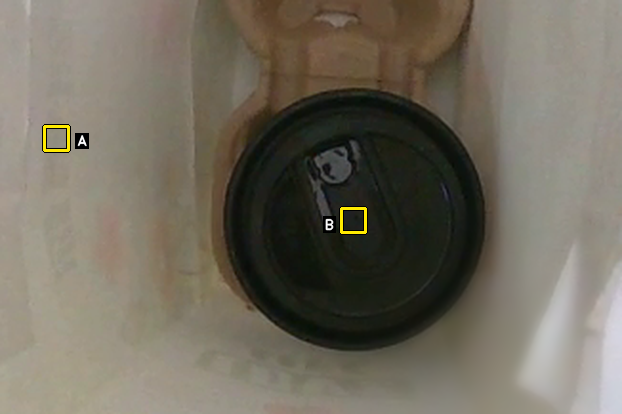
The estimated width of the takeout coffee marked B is nine centimetres.
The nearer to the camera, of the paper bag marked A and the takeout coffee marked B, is the paper bag.
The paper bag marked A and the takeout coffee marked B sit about ten centimetres from each other.
